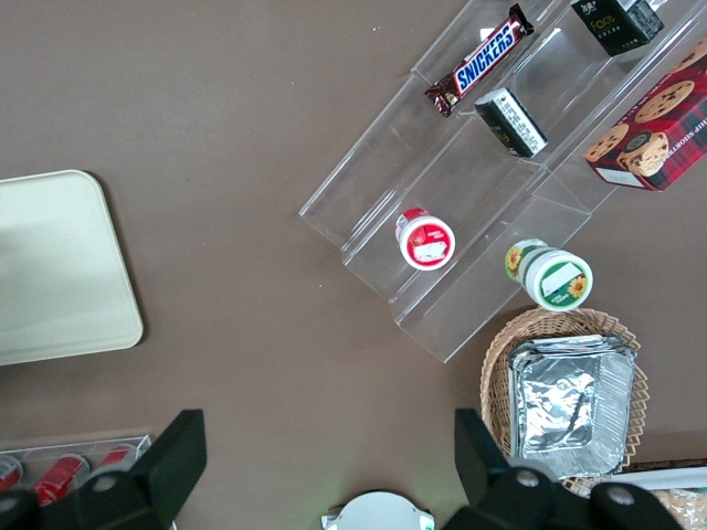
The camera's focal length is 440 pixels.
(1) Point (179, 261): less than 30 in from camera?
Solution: yep
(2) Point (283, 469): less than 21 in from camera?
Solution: nope
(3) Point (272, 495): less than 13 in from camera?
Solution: nope
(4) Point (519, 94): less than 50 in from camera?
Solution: yep
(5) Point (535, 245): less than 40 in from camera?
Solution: yep
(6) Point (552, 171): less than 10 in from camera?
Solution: nope
